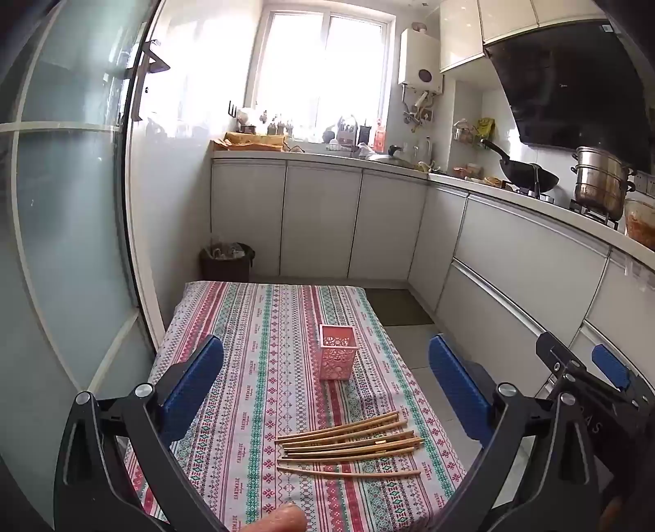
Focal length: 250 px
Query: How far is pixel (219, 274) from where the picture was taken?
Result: Around 1.09 m
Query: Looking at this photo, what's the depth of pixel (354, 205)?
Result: Around 1.31 m
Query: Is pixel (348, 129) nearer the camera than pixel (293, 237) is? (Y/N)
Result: N
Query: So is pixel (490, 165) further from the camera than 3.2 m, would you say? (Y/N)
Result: N
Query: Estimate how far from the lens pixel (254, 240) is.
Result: Around 1.31 m
